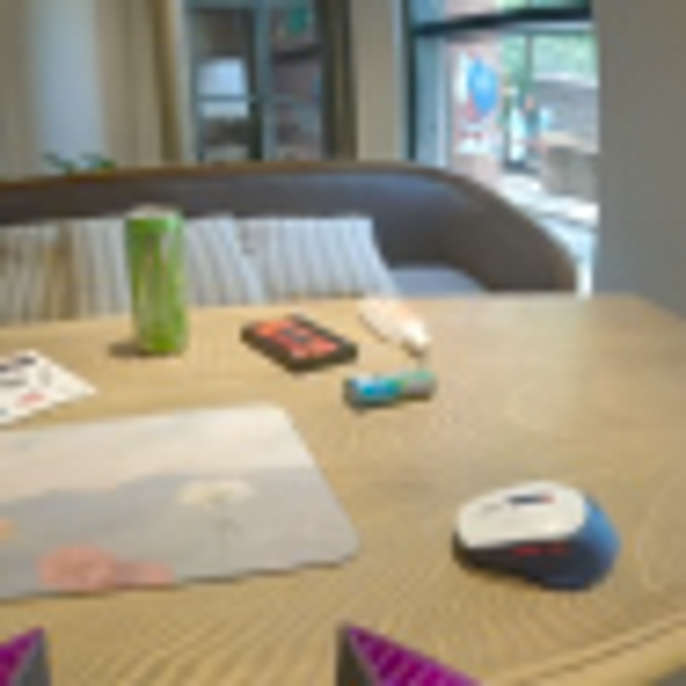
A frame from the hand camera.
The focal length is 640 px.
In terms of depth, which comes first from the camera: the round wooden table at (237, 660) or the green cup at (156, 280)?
The round wooden table

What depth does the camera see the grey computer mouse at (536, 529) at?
352 mm

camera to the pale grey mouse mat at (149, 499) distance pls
408 mm

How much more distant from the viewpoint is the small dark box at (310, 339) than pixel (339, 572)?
312 mm

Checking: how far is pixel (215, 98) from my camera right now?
2552 mm

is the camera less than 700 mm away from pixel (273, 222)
No

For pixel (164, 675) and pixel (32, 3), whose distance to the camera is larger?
Pixel (32, 3)

